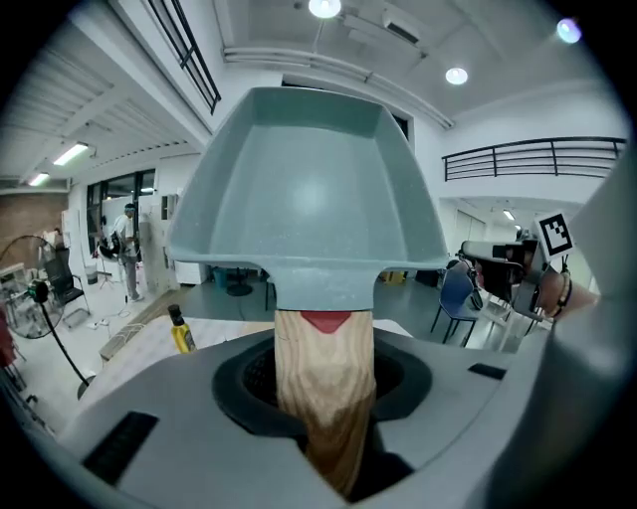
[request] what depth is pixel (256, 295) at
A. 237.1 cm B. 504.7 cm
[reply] A
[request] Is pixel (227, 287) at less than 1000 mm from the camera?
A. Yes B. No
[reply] B
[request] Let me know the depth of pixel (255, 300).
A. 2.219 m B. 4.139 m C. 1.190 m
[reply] A
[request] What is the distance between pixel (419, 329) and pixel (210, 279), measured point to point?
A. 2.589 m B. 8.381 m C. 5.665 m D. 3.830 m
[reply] D
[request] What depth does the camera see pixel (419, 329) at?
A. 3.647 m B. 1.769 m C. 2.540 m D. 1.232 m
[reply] B
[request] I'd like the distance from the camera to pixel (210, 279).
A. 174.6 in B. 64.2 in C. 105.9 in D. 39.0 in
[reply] C
